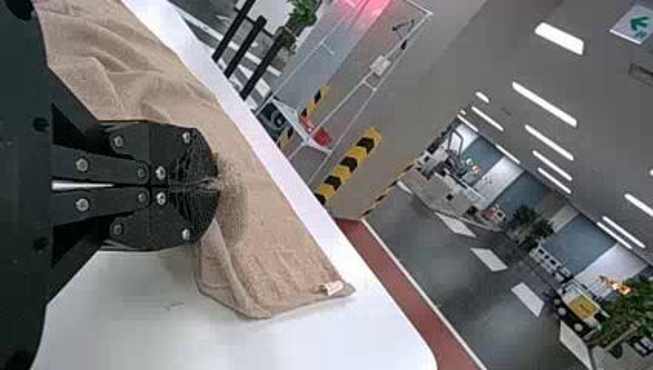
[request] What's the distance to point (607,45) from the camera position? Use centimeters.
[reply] 310.6 centimeters.
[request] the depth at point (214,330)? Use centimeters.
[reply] Estimated at 24.7 centimeters.
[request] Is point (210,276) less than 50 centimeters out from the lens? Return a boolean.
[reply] true
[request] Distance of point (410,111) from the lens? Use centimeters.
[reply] That's 239.8 centimeters.
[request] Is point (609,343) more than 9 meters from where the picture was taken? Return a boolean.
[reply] false
